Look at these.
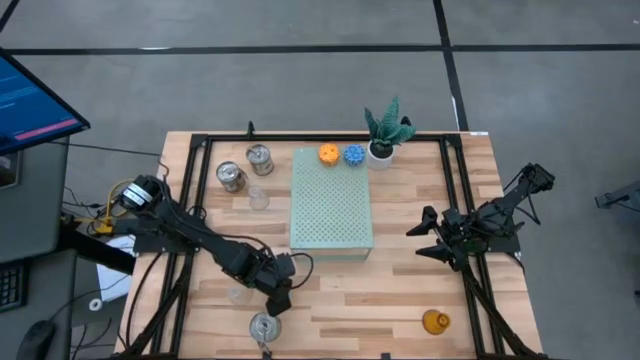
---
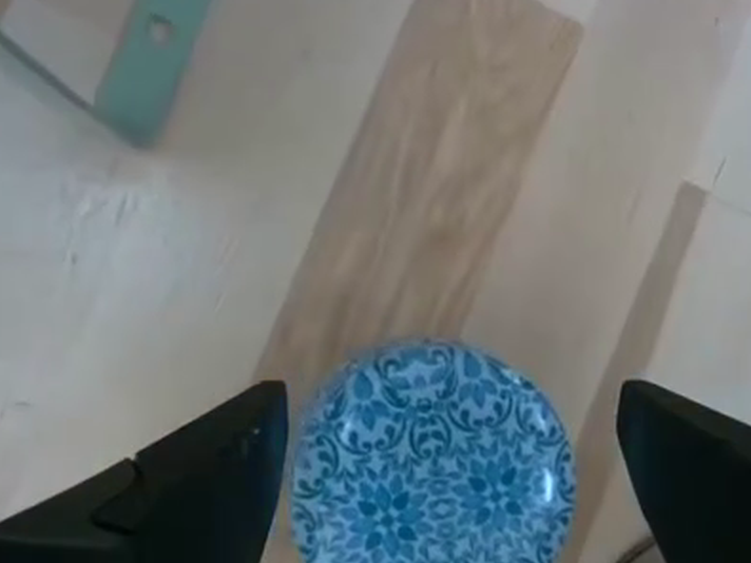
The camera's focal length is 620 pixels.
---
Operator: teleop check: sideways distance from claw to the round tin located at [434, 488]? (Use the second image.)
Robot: 0.3 centimeters to the left
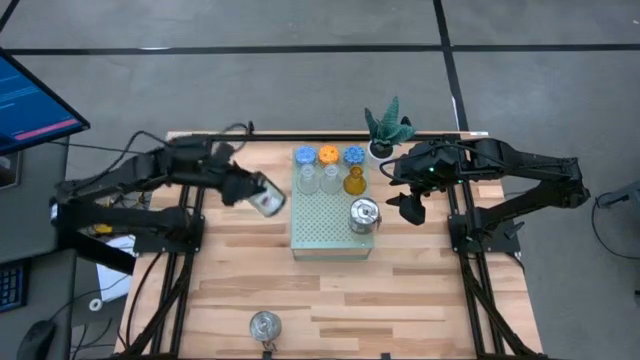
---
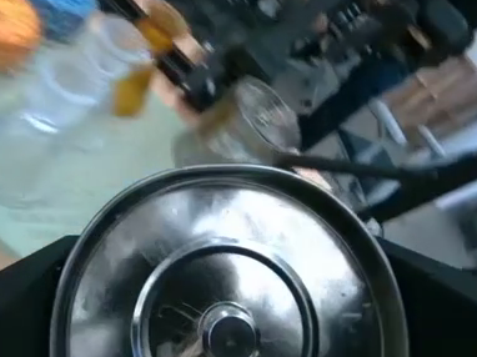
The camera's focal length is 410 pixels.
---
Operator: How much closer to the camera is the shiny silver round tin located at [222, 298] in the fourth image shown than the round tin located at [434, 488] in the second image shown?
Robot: 4.7 centimeters
